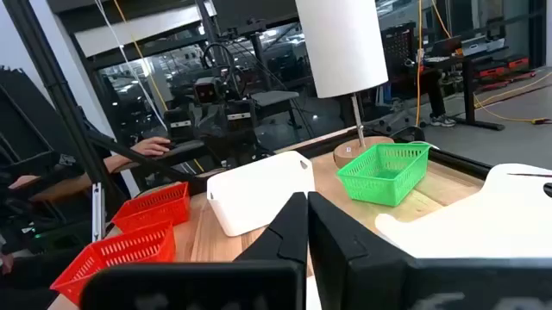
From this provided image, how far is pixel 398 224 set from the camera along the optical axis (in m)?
0.406

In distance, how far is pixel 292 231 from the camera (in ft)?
0.235

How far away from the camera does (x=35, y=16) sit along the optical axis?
0.613 meters

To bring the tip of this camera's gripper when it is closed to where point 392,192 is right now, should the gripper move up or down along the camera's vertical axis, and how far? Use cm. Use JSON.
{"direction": "down", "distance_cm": 4.0}

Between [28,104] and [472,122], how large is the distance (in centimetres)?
470.4

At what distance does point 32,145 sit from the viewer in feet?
8.249

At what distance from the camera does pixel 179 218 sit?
611mm

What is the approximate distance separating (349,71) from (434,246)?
36.1 cm

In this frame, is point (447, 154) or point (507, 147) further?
point (507, 147)

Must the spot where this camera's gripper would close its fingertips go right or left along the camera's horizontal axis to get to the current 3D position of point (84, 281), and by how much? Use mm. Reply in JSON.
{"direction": "left", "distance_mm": 288}

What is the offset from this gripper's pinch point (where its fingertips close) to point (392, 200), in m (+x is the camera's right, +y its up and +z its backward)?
(0.171, -0.053, -0.344)

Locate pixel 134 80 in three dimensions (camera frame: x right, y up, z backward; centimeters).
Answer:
(-196.8, 101.3, -371.5)

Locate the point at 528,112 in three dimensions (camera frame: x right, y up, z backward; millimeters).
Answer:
(2780, 493, -3115)

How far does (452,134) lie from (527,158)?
2.950 feet

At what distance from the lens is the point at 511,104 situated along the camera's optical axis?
347.5 centimetres

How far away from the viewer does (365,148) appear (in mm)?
654

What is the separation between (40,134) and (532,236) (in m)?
3.454

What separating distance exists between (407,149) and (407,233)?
0.702ft

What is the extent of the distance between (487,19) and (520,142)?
2612 millimetres

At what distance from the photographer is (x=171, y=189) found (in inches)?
27.09

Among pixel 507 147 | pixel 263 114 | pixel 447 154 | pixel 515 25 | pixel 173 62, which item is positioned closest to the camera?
pixel 447 154

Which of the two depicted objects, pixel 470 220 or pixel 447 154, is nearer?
pixel 470 220

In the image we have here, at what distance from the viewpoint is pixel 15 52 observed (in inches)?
101.87

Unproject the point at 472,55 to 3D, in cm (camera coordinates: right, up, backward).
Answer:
(199.4, 105.2, -289.1)

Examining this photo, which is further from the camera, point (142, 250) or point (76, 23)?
point (76, 23)

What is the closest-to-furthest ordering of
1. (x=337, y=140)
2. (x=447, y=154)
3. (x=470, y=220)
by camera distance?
(x=470, y=220) < (x=447, y=154) < (x=337, y=140)

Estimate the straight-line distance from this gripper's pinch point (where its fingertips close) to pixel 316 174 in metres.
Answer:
0.562
